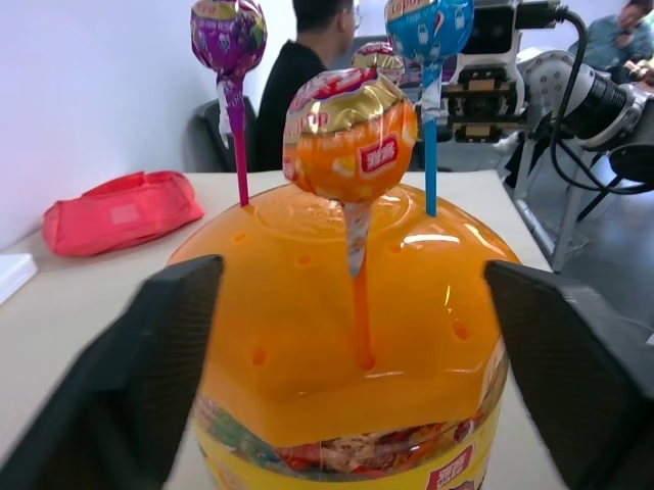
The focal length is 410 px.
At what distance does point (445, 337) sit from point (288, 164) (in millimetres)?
66

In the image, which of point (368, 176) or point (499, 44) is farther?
point (499, 44)

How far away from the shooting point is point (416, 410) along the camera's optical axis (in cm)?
10.9

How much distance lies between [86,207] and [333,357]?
79.1 cm

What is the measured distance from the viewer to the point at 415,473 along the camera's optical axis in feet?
0.41

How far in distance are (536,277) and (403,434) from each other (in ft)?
0.20

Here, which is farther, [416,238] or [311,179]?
[416,238]

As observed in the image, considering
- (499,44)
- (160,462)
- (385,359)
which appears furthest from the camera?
(499,44)

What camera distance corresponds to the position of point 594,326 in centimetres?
6.4

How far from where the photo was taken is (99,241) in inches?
24.17

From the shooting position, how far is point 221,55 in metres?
0.14

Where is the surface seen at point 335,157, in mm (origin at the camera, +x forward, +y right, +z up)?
(79, 2, 18)

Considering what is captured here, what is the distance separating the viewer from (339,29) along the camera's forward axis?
3.948ft

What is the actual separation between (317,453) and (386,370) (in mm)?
32

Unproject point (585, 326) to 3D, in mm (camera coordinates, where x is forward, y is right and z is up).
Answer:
(65, 43, -13)

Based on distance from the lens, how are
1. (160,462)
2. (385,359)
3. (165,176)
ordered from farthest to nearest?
(165,176) → (385,359) → (160,462)

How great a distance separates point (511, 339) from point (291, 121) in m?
0.07

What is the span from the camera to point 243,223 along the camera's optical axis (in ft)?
0.52

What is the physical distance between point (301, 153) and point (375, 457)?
89 millimetres

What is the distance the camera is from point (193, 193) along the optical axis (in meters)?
0.78

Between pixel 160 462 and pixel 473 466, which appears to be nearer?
pixel 160 462

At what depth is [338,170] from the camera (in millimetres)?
80

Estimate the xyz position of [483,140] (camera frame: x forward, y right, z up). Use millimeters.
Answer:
(347, 138, 93)
